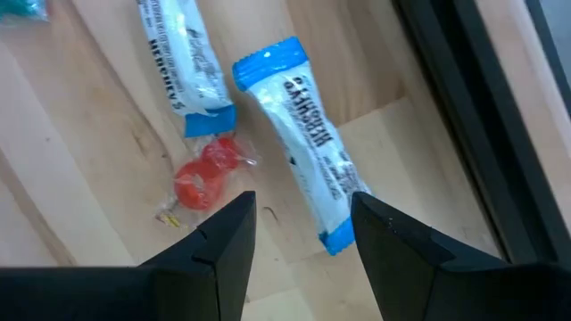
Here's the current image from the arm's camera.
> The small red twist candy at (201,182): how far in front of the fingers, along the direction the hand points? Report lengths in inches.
Roughly 1.6 in
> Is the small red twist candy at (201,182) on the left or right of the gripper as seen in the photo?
Left
